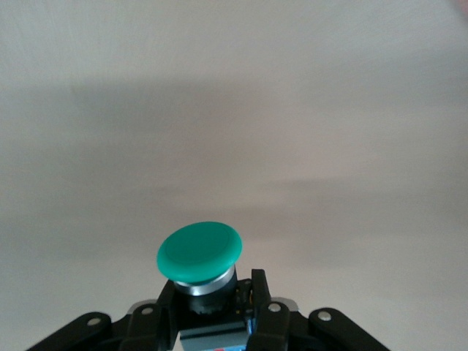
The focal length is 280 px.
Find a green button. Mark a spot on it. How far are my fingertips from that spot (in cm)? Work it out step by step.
Where the fingertips would meet: at (218, 285), depth ≈ 16.4 cm
Green button: at (202, 250), depth ≈ 12.4 cm
Ahead = object depth − fingertip depth = 12.4 − 16.4 = -4.0 cm
Right of the fingertips ≈ -0.5 cm
Down from the fingertips ≈ -3.1 cm
Straight-line distance = √(ahead² + right² + down²) = √((-4.0)² + (-0.5)² + (-3.1)²) = 5.1 cm
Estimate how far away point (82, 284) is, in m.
0.28
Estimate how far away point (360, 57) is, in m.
0.18
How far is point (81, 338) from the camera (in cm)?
9.8
